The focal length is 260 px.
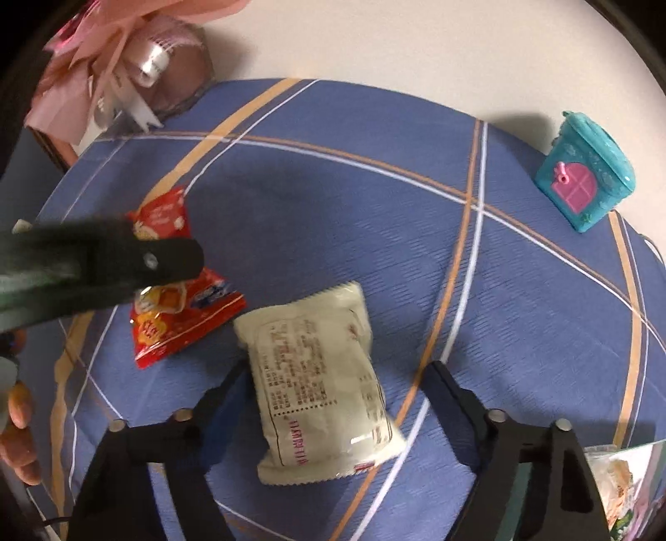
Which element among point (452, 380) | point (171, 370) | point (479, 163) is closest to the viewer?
point (452, 380)

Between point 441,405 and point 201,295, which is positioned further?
point 201,295

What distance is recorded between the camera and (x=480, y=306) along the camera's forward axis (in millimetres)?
121

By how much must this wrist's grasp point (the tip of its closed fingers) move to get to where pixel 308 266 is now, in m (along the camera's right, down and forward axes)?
(-0.016, -0.050, 0.002)

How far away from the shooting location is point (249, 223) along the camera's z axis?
0.470 feet

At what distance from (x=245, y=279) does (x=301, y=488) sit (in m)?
0.110

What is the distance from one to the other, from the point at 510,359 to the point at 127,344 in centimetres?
22.3

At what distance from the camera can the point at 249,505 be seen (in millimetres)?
88

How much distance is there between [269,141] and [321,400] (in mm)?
189

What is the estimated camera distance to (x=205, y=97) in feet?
0.770

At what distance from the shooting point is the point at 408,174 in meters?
0.155

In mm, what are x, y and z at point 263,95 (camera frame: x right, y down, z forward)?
(-83, -222, 215)

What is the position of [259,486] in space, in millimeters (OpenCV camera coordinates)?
(-37, 92, 92)

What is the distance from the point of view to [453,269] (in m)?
0.129

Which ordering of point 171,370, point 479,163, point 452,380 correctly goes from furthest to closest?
point 479,163 → point 171,370 → point 452,380

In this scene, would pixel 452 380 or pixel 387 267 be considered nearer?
pixel 452 380

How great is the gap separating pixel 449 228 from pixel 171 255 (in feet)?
0.473

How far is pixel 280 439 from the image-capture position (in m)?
0.086

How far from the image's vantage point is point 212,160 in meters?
0.170

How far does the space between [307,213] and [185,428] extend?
0.410 feet

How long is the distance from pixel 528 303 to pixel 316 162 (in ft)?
0.541

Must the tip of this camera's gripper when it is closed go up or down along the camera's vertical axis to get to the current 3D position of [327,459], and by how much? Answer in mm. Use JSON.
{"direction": "down", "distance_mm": 29}

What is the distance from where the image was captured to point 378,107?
194 mm

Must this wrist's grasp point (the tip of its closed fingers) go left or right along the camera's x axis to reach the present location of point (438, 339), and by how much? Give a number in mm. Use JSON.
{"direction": "right", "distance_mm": 48}

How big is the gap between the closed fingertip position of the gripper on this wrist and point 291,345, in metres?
0.036

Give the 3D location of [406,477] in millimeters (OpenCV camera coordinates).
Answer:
(32, 86, 93)
